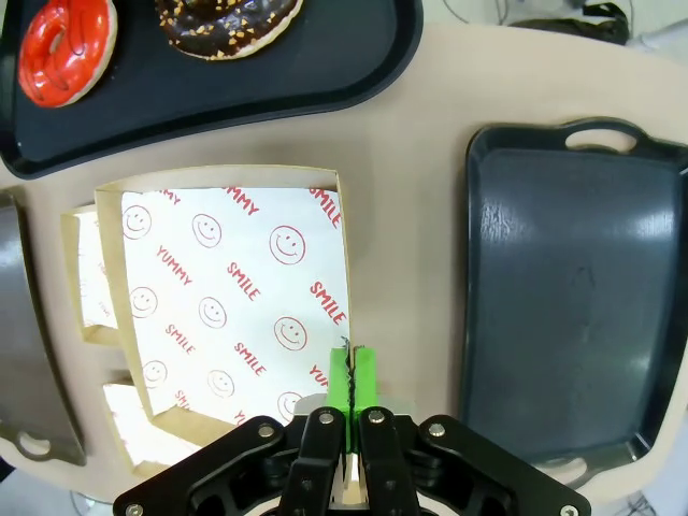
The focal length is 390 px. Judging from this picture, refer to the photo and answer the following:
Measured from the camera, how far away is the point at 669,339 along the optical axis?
33.8 cm

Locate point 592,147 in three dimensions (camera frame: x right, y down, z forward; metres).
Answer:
(0.234, -0.113, 0.304)

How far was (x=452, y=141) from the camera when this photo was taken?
1.045 ft

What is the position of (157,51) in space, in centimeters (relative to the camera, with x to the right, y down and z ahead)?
(-18.2, -21.1, 30.7)

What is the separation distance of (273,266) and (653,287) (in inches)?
15.94

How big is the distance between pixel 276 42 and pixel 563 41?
0.891 ft

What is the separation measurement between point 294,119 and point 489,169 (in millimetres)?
177

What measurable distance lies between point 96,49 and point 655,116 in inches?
21.99

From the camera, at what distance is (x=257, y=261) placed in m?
0.159

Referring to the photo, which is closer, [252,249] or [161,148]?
[252,249]

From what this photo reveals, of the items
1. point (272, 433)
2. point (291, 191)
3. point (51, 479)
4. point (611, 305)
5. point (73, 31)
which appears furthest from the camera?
point (51, 479)

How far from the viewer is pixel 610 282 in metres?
0.332

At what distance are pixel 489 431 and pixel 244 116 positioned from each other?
1.311 ft

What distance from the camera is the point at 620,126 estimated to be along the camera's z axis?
0.270 meters

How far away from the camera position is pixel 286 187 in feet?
0.485

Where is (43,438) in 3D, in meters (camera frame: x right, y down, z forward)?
(-0.476, 0.269, 0.438)

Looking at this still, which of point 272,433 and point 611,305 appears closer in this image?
point 272,433

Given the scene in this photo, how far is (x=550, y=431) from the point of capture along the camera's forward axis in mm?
376

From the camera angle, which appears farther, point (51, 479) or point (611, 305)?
point (51, 479)

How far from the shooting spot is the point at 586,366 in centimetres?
35.4

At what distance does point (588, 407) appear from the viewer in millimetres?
367

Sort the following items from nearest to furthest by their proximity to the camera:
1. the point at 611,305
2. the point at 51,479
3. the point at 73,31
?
the point at 73,31 → the point at 611,305 → the point at 51,479

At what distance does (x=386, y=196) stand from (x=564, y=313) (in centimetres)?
21.2
